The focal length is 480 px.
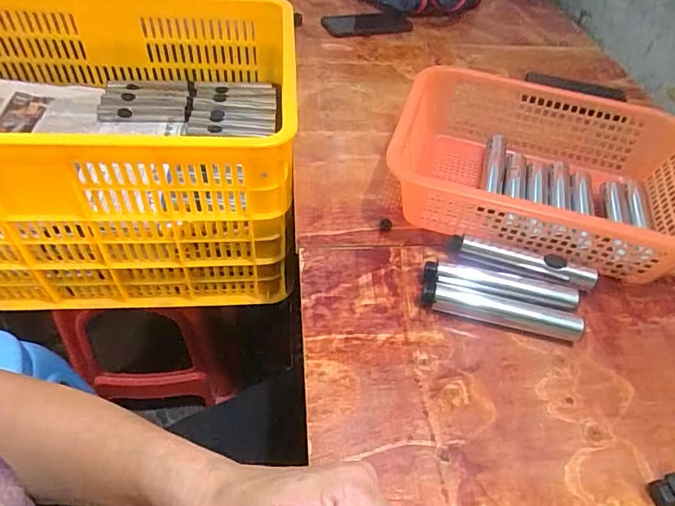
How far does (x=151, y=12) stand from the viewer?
29.02 inches

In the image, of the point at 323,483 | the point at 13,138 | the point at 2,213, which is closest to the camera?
the point at 323,483

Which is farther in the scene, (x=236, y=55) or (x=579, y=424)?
(x=236, y=55)

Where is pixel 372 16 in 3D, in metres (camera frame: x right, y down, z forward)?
(0.070, -0.465, 0.934)

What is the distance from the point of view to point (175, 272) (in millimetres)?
686

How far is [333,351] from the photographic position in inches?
16.89

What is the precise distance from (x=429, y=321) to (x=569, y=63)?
61.3 cm

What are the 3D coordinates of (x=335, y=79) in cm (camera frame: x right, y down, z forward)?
(-0.3, -27.3, 74.8)

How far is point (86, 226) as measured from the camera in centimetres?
61.2

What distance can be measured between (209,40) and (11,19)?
0.301m

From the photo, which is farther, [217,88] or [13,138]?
[217,88]

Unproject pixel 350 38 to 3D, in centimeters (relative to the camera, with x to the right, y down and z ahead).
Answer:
(2.3, -37.7, 83.5)

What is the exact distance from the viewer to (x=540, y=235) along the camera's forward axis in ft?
1.597

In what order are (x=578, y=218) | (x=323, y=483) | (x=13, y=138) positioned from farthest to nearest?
(x=13, y=138) > (x=578, y=218) > (x=323, y=483)

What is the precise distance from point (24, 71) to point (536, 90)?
0.826 m

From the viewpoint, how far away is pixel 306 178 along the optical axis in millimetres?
587

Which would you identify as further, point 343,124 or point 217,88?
point 217,88

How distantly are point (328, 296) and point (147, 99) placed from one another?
544mm

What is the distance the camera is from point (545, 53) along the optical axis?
2.681ft

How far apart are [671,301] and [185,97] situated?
76.4cm

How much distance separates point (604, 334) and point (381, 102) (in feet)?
1.443

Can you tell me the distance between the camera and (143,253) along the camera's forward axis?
2.129 feet

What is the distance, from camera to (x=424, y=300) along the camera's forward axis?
0.470 metres
